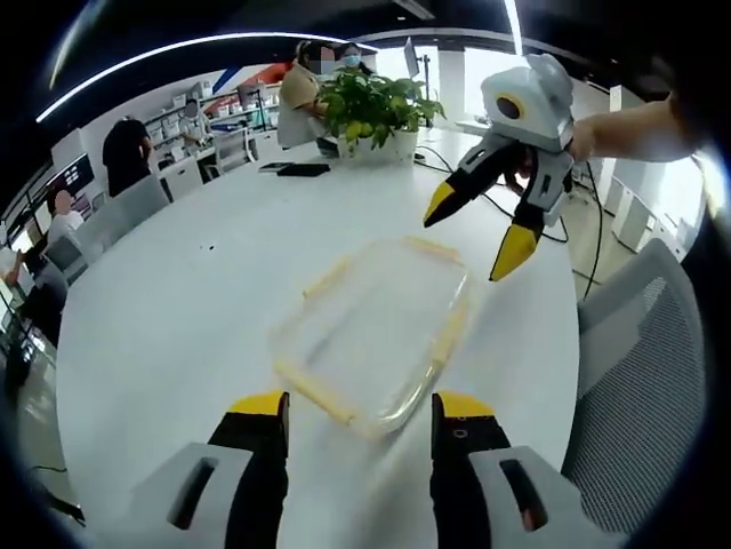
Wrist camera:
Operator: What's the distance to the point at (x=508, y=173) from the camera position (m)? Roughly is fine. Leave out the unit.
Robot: 0.20
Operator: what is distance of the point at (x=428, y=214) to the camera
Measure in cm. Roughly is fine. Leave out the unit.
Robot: 22
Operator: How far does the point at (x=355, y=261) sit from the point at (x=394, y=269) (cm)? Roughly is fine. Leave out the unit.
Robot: 5
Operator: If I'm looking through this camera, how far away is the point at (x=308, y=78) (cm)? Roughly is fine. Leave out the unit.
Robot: 110
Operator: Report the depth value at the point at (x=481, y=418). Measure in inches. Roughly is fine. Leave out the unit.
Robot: 3
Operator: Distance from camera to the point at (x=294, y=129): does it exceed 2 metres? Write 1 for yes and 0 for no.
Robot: 0
